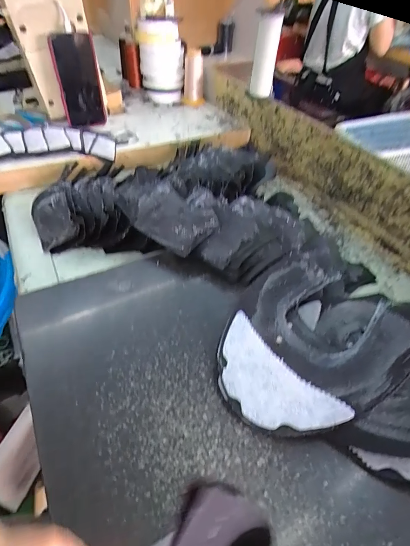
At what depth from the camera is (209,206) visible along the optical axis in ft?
1.38

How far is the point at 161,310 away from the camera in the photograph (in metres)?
0.38

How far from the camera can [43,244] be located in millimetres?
487

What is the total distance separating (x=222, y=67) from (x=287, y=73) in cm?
41.3

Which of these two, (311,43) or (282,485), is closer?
(282,485)

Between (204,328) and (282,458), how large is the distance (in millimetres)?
140

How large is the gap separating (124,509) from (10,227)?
0.45 meters

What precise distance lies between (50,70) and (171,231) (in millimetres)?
496

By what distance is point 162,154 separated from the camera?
69.3cm

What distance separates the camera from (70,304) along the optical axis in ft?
1.25

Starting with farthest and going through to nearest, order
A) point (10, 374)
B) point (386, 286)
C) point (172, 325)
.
point (10, 374)
point (386, 286)
point (172, 325)

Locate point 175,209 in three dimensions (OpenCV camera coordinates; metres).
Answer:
(-0.039, -0.082, 0.433)

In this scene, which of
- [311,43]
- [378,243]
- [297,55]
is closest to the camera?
[378,243]

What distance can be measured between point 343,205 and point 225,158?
0.23 meters

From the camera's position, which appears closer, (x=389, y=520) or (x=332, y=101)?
(x=389, y=520)

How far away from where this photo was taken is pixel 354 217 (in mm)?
572

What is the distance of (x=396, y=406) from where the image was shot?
28.2 centimetres

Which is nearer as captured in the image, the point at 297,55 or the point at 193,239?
the point at 193,239

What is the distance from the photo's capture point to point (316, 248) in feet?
1.31

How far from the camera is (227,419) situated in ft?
0.95

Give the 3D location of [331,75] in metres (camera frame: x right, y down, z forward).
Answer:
(0.592, -0.928, 1.564)

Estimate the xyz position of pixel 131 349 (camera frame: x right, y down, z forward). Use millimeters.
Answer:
(-73, 77, 333)

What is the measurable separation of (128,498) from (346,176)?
1.778 feet
